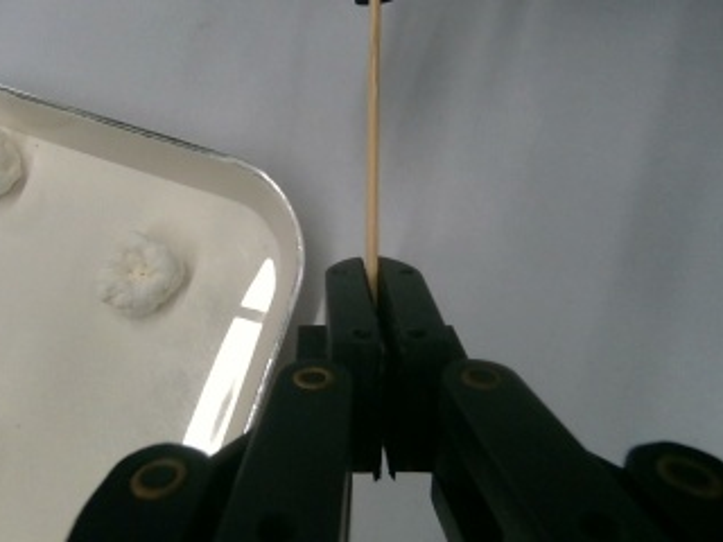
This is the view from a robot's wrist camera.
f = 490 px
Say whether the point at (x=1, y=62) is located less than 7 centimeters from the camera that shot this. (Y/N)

N

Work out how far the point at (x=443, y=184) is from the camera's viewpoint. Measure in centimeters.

Roughly 15.0 centimeters

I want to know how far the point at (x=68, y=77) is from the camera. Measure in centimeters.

Roughly 15.7 centimeters

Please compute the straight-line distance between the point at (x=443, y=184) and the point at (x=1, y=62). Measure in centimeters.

Roughly 15.6 centimeters

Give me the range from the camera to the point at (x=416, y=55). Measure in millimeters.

Roughly 156 millimeters

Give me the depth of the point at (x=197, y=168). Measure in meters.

Roughly 0.139 meters

